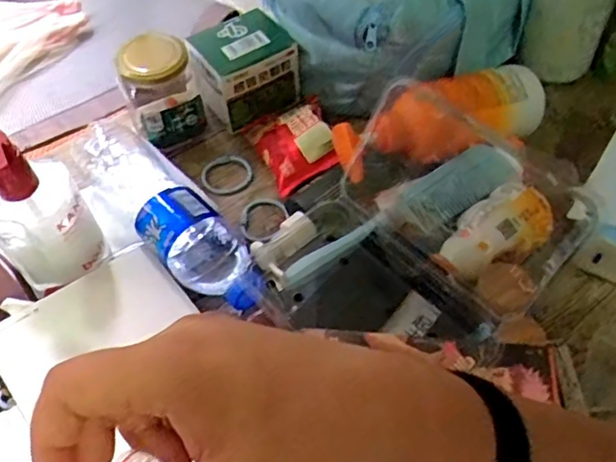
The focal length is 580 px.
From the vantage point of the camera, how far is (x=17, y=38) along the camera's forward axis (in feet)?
3.120

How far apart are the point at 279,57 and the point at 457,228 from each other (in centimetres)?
24.6

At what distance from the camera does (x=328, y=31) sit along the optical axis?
20.03 inches

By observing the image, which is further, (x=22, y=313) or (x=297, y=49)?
(x=297, y=49)

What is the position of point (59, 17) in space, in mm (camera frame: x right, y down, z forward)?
(-429, -368, 996)

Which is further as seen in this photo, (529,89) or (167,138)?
(167,138)

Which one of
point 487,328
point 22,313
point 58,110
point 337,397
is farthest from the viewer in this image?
point 58,110

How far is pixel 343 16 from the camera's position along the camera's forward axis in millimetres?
488

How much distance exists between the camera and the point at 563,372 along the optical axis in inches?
16.99

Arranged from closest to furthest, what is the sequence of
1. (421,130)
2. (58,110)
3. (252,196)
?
(421,130)
(252,196)
(58,110)

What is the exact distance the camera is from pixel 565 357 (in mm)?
437

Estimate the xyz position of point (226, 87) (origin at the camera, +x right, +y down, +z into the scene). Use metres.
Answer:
(-0.078, -0.138, 0.552)

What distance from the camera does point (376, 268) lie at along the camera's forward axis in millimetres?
451

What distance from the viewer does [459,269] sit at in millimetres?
449

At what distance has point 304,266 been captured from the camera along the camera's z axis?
458 millimetres

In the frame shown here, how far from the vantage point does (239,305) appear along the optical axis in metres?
0.446

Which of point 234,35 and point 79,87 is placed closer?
point 234,35

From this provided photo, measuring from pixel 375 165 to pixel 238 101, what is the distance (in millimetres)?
161

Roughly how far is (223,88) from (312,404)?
16.22 inches

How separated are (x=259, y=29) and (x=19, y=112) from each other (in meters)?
0.497

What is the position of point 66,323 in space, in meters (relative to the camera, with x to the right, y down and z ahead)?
(-0.186, 0.071, 0.445)

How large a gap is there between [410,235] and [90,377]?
0.330 metres

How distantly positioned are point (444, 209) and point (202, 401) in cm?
36.0
